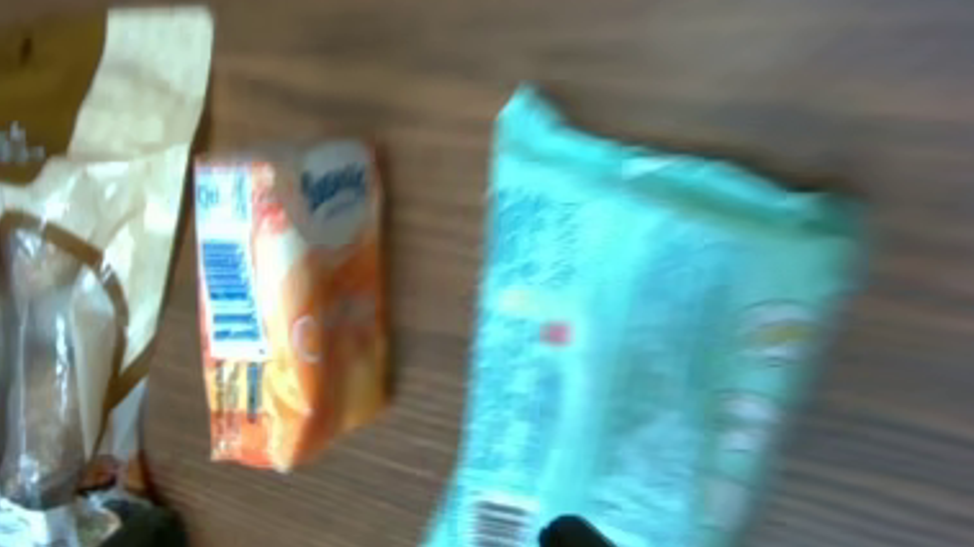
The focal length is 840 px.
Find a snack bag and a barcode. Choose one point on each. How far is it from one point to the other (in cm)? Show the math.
Snack bag: at (291, 296), depth ≈ 19.0 cm
Barcode: at (497, 520), depth ≈ 20.1 cm
Difference in the image plane ≈ 7.3 cm
Depth difference = 20.1 - 19.0 = 1.1 cm
Straight-line distance = sqrt(difference in the image plane^2 + depth difference^2) = sqrt(7.3^2 + 1.1^2) = 7.4 cm
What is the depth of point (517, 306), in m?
0.19
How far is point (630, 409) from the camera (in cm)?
17.8
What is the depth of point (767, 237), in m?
0.15
